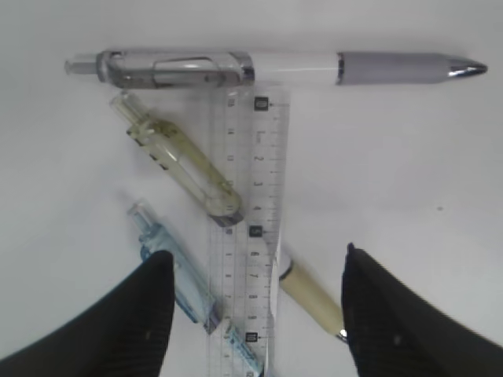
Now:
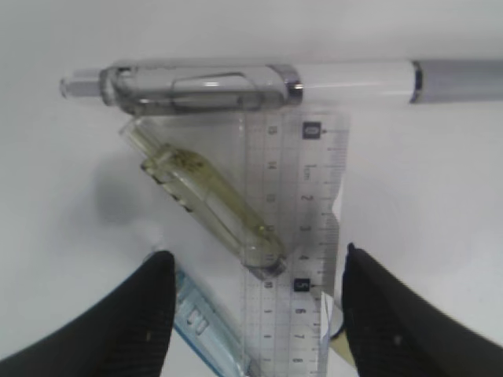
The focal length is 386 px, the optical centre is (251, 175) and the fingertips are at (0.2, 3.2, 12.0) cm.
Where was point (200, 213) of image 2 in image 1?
[173, 171]
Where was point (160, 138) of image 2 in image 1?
[142, 109]
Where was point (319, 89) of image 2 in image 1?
[267, 73]
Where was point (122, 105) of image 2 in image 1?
[114, 81]
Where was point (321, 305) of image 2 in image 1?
[271, 249]
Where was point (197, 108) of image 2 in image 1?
[173, 84]
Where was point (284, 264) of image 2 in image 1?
[241, 214]
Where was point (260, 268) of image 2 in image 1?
[222, 218]
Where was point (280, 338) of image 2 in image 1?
[239, 277]
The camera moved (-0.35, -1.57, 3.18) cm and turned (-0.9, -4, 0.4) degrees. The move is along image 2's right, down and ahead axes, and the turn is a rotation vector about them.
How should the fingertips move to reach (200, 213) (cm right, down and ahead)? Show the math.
Same point in image 1: (173, 171)
Lens distortion: small
With the camera's turn undone = (173, 171) rotated by (0.9, 4, -0.4) degrees = (201, 165)
Disparity in y = 165 - 213 = -48 px
Pixels from centre = 165 - 175 = -10 px
Depth = (focal length * move down - pixels from centre * move ahead) / disparity = (386 * (-1.57) - (-10) * 3.18) / (-48) = (-606.02 - (-31.8)) / (-48) = -574.22 / (-48) = 12.0 cm
Right of the camera = (x - centre x) * depth / focal length = (200 - 251) * 12.0 / 386 = -1.6 cm
Down from the camera = (y - centre y) * depth / focal length = (213 - 175) * 12.0 / 386 = 1.2 cm
From the fingertips = (right, down, depth) - fingertips = (-1.6, 1.2, 12.0) - (0.2, 3.2, 12.0) = (-1.8, -2.0, 0.0) cm
Between the fingers? no
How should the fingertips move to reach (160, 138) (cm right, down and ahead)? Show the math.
Same point in image 1: (142, 109)
Lens distortion: small
With the camera's turn undone = (142, 109) rotated by (0.9, 4, -0.4) degrees = (170, 105)
Disparity in y = 105 - 138 = -33 px
Pixels from centre = 105 - 175 = -70 px
Depth = (focal length * move down - pixels from centre * move ahead) / disparity = (386 * (-1.57) - (-70) * 3.18) / (-33) = (-606.02 - (-222.6)) / (-33) = -383.42 / (-33) = 11.6 cm
Right of the camera = (x - centre x) * depth / focal length = (160 - 251) * 11.6 / 386 = -2.7 cm
Down from the camera = (y - centre y) * depth / focal length = (138 - 175) * 11.6 / 386 = -1.1 cm
From the fingertips = (right, down, depth) - fingertips = (-2.7, -1.1, 11.6) - (0.2, 3.2, 12.0) = (-2.9, -4.3, -0.4) cm
Between the fingers? no
